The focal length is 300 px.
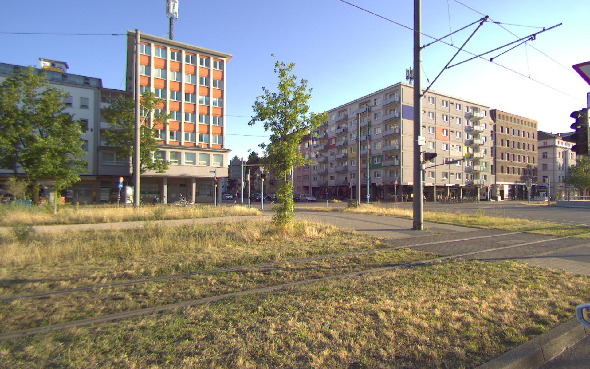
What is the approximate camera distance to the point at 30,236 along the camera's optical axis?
931 cm

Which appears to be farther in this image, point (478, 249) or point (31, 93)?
point (31, 93)

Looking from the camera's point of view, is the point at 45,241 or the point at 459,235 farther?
the point at 459,235

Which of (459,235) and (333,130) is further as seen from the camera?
(333,130)

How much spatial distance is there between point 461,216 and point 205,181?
44.9 meters

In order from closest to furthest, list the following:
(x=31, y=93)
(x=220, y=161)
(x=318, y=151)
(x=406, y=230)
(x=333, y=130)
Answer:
(x=406, y=230) → (x=31, y=93) → (x=220, y=161) → (x=333, y=130) → (x=318, y=151)

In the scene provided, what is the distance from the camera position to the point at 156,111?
124 ft

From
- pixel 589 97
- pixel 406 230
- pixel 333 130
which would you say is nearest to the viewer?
pixel 589 97

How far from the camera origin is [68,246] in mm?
7955

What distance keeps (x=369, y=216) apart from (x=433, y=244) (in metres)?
6.84

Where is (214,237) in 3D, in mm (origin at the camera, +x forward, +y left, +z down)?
(9251, 2534, 1489)

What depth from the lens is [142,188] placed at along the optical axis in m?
47.8

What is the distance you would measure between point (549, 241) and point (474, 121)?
68845mm

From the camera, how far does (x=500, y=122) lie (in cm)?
7258

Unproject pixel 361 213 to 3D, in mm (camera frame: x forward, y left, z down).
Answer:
(16947, -3583, 1460)

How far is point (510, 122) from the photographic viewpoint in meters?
75.0

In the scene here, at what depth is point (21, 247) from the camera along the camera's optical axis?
8.02 m

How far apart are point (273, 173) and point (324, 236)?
2.63m

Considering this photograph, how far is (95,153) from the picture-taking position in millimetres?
44627

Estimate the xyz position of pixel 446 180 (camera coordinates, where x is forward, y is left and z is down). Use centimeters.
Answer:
(6180, -3055, -122)

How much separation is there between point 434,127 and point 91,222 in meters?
60.5

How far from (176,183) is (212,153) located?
28.7 feet

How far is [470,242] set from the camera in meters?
8.75
